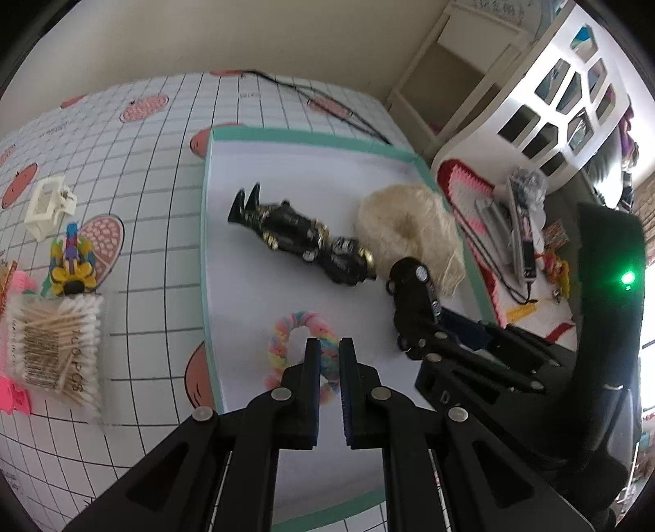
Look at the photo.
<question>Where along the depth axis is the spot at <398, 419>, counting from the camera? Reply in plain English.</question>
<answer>6.5 cm or so.</answer>
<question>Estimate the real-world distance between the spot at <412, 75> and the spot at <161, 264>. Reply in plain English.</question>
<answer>approx 56.9 cm</answer>
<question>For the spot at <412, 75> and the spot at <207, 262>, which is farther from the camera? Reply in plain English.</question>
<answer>That would be the spot at <412, 75>.</answer>
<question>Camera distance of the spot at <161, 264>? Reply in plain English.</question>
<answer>Close to 14.7 cm.</answer>
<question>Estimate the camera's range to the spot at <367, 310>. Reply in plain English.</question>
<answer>About 18.3 cm.</answer>
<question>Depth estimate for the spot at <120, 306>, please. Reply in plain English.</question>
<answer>Estimated at 12.5 cm.</answer>
